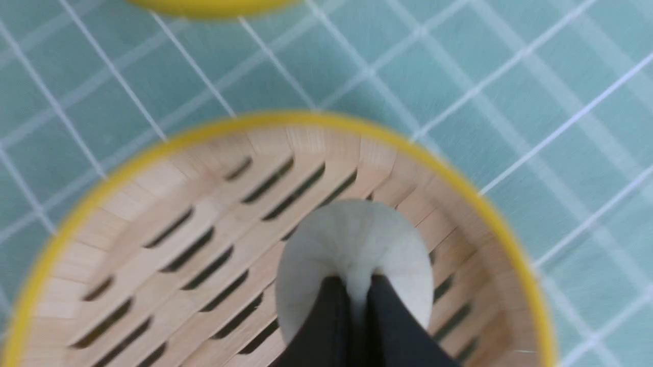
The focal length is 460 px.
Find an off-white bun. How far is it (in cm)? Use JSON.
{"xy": [354, 241], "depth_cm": 11.9}
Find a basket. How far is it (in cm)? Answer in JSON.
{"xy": [148, 294], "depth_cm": 23.1}
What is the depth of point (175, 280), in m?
0.233
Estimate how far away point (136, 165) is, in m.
0.205
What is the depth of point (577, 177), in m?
0.272
